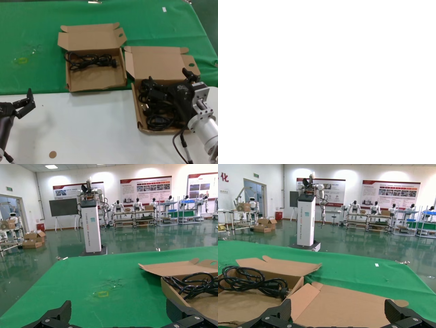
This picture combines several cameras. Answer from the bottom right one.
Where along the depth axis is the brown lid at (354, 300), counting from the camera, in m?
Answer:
0.41 metres
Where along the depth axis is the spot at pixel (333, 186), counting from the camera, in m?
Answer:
6.21 metres
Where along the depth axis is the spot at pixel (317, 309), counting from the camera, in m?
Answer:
0.35 metres
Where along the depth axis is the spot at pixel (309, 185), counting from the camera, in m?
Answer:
2.52 metres
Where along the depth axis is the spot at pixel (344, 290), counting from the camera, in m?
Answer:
0.46 metres
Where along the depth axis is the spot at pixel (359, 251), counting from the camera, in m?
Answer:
3.41 metres
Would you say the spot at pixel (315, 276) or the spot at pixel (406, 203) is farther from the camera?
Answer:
the spot at pixel (406, 203)
